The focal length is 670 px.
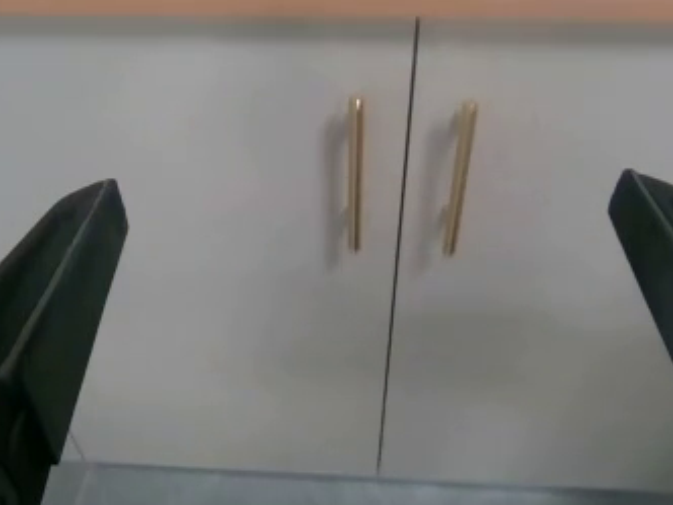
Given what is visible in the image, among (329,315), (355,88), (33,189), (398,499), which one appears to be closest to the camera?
(355,88)

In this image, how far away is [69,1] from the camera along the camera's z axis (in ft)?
1.29

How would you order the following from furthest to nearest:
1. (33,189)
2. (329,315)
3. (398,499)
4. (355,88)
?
1. (398,499)
2. (329,315)
3. (33,189)
4. (355,88)

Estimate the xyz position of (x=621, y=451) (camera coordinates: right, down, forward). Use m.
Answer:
(0.319, 0.224, 0.752)

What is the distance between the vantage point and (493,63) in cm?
41.7

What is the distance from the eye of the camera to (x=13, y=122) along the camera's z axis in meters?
0.47

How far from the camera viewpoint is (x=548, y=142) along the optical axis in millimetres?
459

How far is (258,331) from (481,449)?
0.32 meters

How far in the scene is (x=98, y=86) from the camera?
445 millimetres

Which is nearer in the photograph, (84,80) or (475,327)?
(84,80)

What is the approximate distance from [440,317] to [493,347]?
7.0 centimetres

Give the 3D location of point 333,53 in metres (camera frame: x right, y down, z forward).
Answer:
(-0.003, -0.128, 0.418)

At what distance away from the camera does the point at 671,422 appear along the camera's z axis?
704mm

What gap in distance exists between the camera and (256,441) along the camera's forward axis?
0.78 metres

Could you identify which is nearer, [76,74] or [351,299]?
[76,74]

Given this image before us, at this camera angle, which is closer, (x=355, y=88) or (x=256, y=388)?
(x=355, y=88)

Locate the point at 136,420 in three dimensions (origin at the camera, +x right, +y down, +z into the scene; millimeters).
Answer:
(-232, 194, 759)

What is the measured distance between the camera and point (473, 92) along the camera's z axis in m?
0.43

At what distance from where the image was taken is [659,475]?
78.5 cm

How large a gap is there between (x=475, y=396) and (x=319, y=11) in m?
0.45

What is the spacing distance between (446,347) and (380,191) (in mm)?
204

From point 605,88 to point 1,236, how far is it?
1.613 ft

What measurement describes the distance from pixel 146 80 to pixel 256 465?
53.8 centimetres
